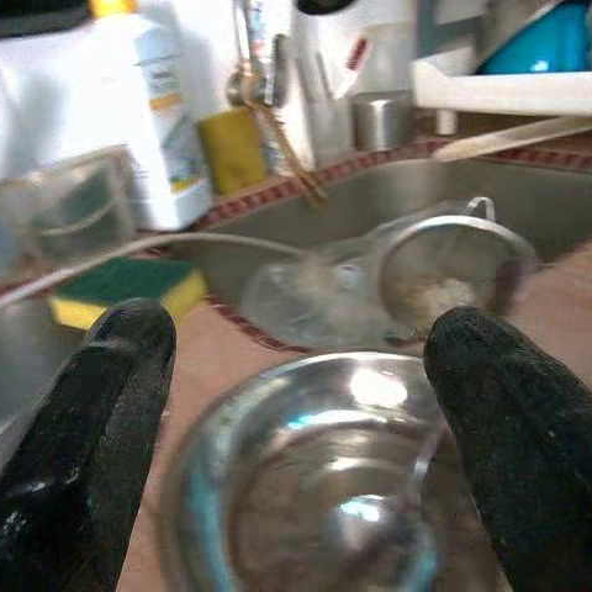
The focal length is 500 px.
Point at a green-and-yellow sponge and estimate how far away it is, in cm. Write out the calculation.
Pixel: (173, 283)
Edge pixels: (49, 300), (203, 281)
Apparent span = sqrt((203 - 49)^2 + (300 - 281)^2) = 155 px
Physical span ≈ 11.5 cm
Depth = focal length * physical span / apparent span = 500 * 11.5 / 155 = 37.1 cm
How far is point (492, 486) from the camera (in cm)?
7.6
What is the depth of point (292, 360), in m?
0.23
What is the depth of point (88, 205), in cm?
43.8
